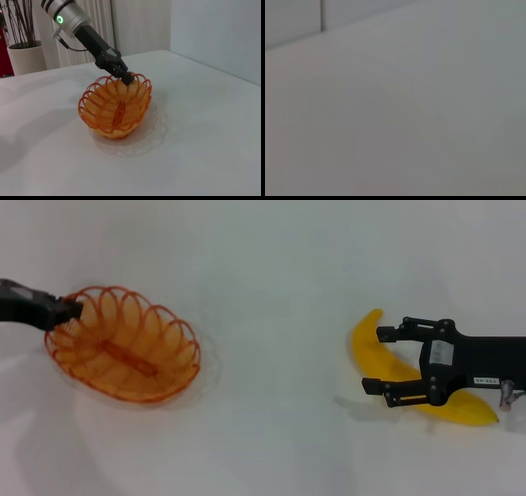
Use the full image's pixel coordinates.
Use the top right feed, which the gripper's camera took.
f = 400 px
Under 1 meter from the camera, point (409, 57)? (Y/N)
Y
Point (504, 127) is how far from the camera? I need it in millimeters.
332
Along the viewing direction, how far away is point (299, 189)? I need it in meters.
0.271
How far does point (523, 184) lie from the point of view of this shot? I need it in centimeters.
29.2
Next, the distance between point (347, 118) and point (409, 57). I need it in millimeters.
100
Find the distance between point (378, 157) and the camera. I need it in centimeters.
29.7
